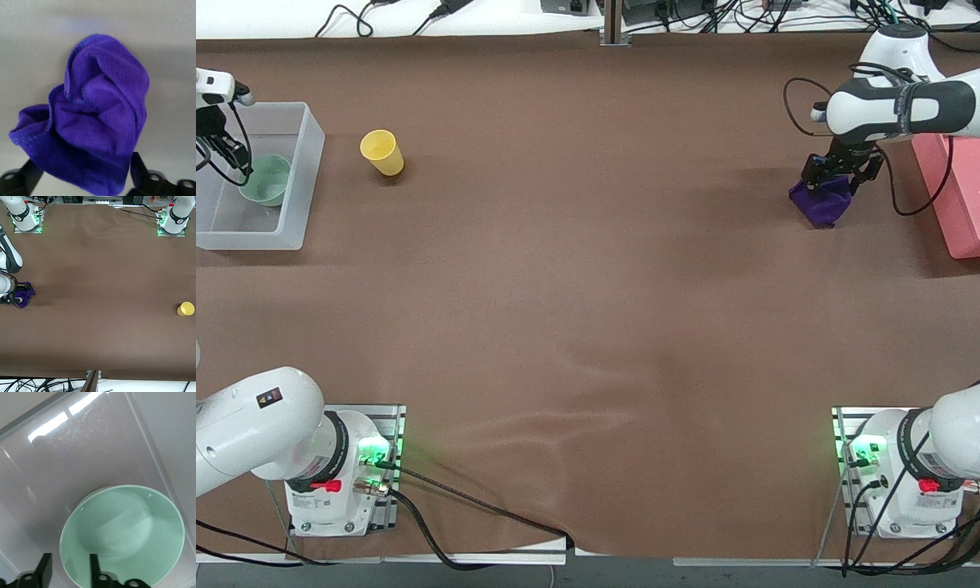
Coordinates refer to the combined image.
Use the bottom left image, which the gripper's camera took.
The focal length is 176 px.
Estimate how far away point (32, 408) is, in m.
0.163
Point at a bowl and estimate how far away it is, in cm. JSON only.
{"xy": [125, 533], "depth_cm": 21.3}
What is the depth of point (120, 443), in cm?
18.1
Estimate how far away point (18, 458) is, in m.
0.176
